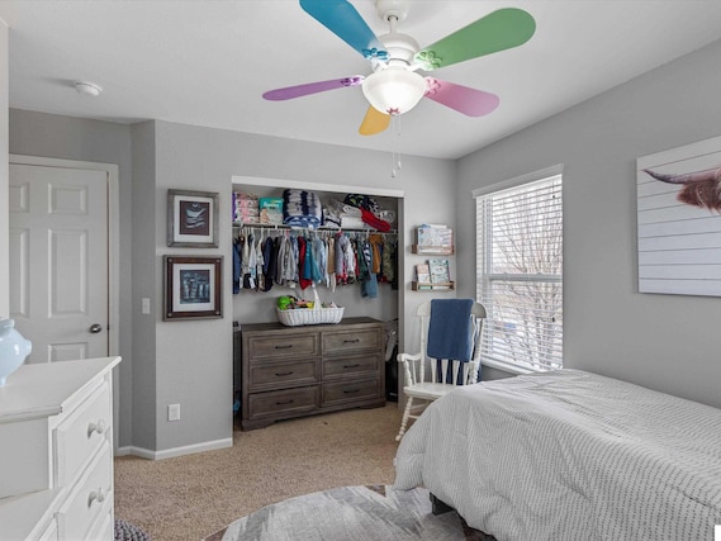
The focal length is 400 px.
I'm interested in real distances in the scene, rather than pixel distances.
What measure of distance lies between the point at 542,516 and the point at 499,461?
269 millimetres

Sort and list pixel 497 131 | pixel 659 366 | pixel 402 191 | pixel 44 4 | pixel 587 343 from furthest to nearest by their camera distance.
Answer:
pixel 402 191, pixel 497 131, pixel 587 343, pixel 659 366, pixel 44 4

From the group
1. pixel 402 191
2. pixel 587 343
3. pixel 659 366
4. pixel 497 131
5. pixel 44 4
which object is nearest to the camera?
pixel 44 4

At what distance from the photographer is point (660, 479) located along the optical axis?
1.20 metres

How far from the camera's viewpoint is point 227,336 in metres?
3.12

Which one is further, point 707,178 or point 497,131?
point 497,131

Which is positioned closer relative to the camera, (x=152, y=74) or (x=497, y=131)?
(x=152, y=74)

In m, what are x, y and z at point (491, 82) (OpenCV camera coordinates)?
(0.75, -1.08, 2.28)

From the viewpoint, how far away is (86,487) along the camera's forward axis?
4.05 ft

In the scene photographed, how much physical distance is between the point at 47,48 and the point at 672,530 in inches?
124

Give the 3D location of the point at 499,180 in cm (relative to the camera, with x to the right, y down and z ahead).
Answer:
(116, -75, 329)

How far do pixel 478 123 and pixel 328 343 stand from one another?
2217mm

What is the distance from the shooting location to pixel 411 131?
10.1 feet

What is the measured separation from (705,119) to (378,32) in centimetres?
163

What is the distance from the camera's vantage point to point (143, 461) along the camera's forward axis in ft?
9.32

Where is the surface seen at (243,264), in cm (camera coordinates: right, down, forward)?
(-101, -5, 348)

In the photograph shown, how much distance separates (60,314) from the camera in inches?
111

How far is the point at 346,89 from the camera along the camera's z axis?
7.76ft

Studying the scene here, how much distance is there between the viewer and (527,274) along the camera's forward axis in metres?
3.09

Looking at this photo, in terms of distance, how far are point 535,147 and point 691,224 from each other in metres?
1.23

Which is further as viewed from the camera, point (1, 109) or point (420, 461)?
point (420, 461)

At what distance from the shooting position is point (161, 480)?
101 inches

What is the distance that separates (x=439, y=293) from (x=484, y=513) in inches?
90.8
